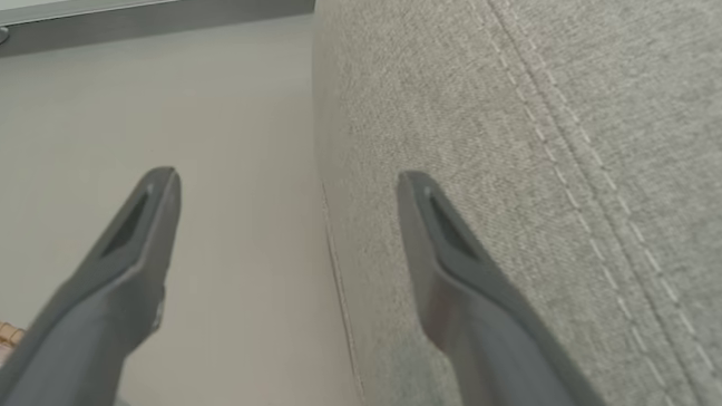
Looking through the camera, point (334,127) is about 25.4 centimetres away.
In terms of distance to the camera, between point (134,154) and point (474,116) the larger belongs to point (134,154).
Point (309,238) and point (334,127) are 24.6 centimetres apart.
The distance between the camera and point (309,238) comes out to 48.8 centimetres.
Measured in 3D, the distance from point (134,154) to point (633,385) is 50.1 centimetres.
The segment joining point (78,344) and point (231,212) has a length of 43.6 centimetres.
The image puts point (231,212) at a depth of 49.7 centimetres.
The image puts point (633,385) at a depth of 12.0 centimetres.
